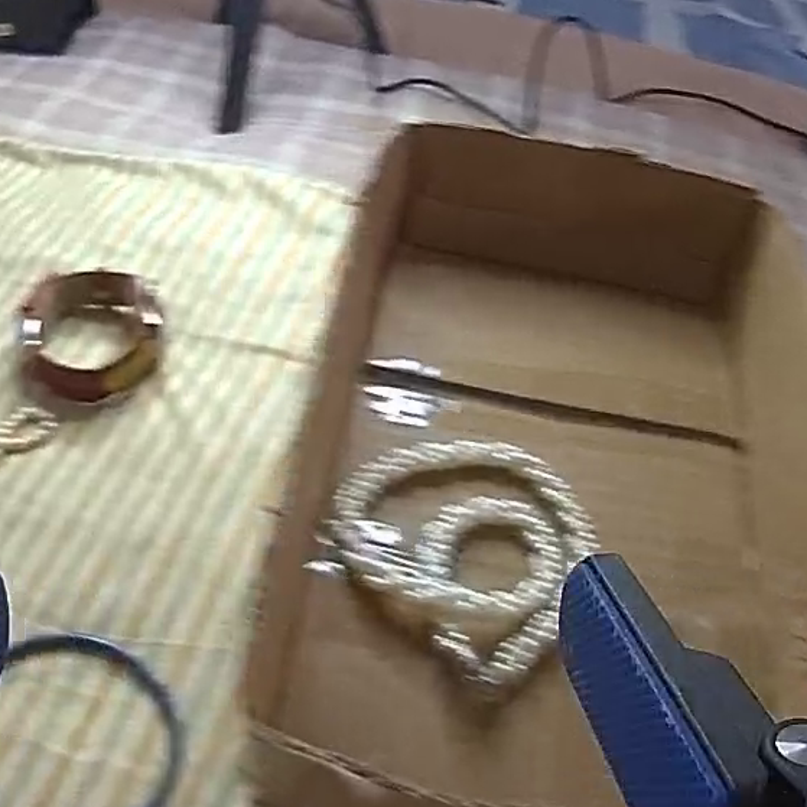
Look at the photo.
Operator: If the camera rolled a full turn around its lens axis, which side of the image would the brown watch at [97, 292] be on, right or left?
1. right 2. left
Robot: 2
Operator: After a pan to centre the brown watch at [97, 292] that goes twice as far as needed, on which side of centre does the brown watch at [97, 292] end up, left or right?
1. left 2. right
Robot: 2
